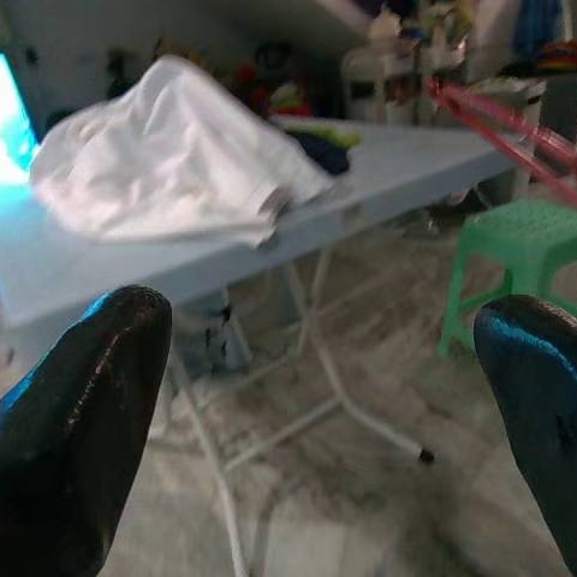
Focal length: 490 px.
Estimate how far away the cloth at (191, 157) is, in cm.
61.3
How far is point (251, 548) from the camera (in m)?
0.971
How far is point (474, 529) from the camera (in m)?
0.936
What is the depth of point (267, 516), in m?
1.031
